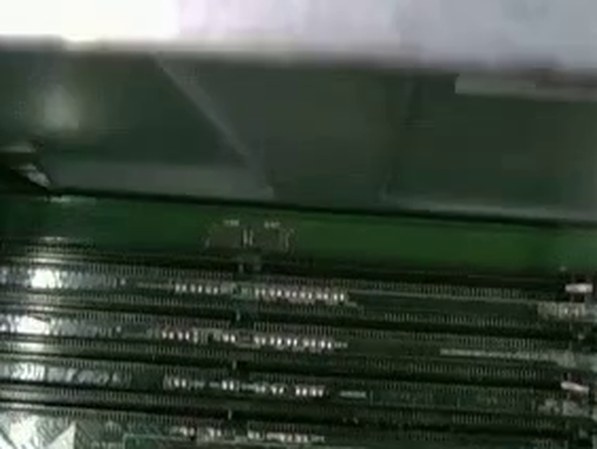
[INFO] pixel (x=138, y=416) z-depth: 182mm.
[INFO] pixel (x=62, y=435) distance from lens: 184mm.
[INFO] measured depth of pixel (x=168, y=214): 186mm.
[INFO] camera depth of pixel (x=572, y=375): 173mm.
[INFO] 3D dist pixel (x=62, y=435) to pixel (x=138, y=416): 17mm.
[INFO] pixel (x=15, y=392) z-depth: 184mm.
